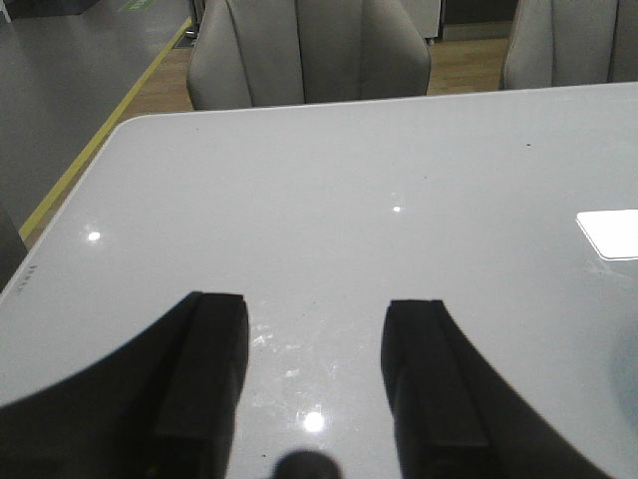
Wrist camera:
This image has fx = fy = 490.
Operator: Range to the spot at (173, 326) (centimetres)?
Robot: The spot at (173, 326) sits about 9.7 cm away.
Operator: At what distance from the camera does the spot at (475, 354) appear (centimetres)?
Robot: I'd say 9.3 cm.
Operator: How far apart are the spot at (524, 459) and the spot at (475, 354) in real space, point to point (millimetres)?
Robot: That's roughly 27 mm.
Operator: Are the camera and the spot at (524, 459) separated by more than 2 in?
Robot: yep
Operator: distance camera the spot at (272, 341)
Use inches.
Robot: 17.3 in.
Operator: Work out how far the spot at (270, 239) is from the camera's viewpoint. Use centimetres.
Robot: It's roughly 55.4 cm from the lens.
